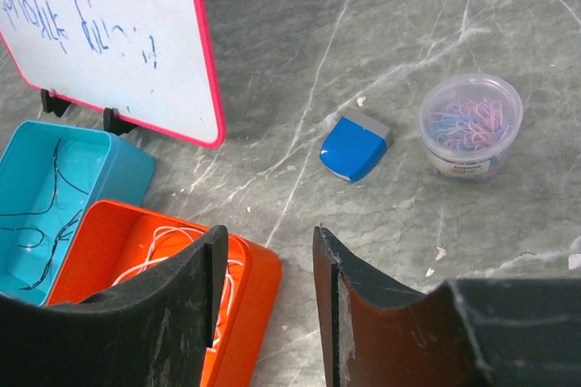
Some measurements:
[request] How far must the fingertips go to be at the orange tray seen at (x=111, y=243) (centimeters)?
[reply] 26.3
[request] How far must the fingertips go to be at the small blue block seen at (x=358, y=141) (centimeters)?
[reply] 15.7
